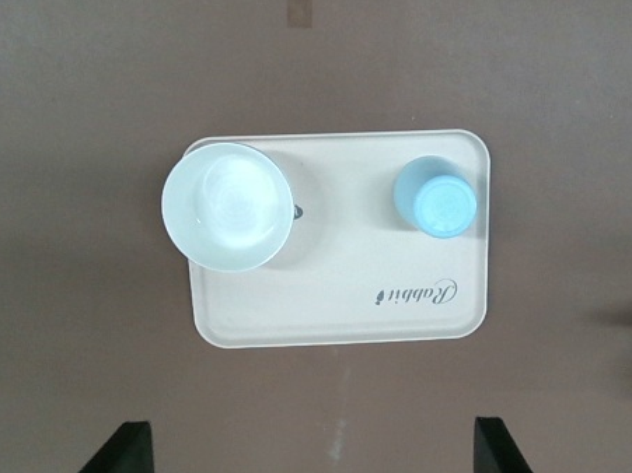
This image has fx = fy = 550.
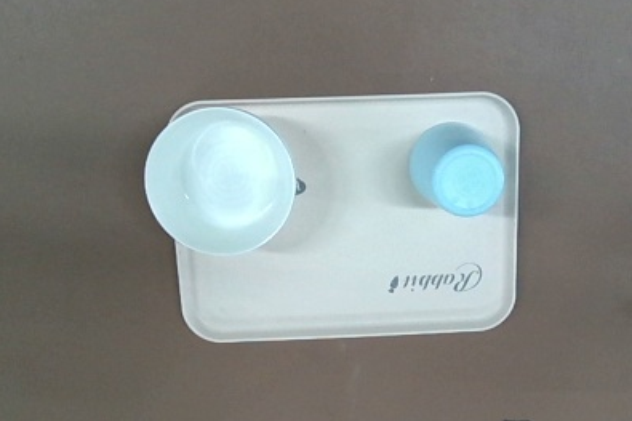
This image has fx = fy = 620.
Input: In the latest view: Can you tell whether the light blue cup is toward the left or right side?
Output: right
